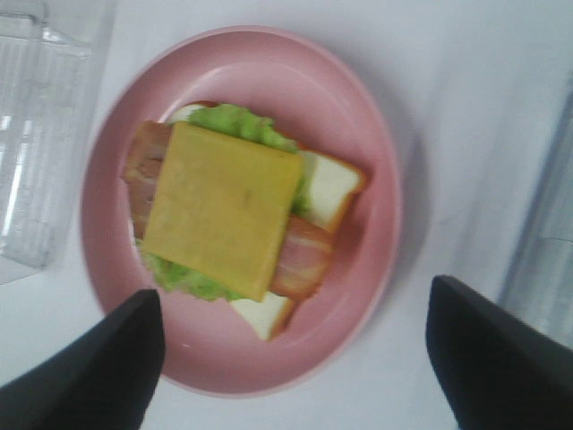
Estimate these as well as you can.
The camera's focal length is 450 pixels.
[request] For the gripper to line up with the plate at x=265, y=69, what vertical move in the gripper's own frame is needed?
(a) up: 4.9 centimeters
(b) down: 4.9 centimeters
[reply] a
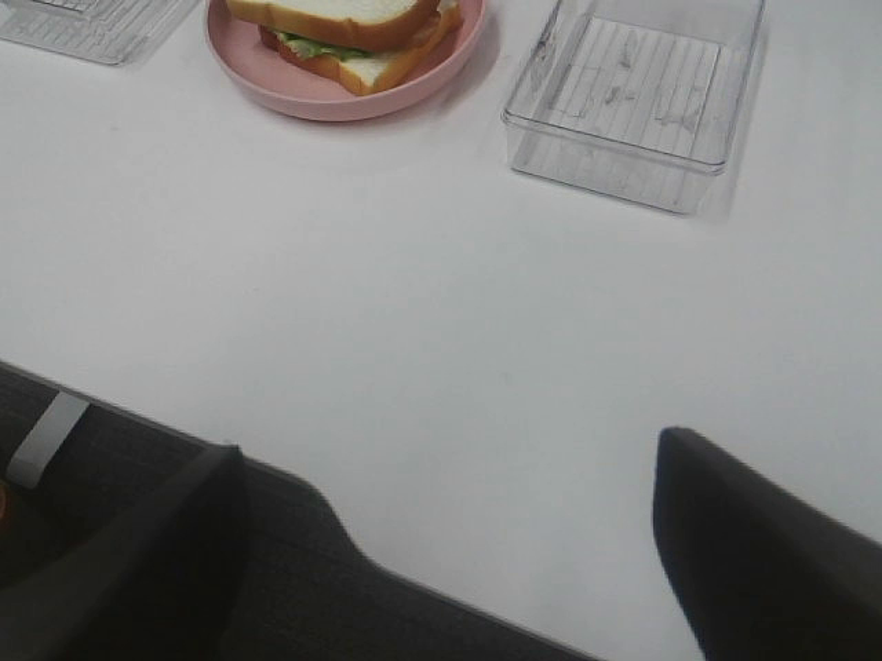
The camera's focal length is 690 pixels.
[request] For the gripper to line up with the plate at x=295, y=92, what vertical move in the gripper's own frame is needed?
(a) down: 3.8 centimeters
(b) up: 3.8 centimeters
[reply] b
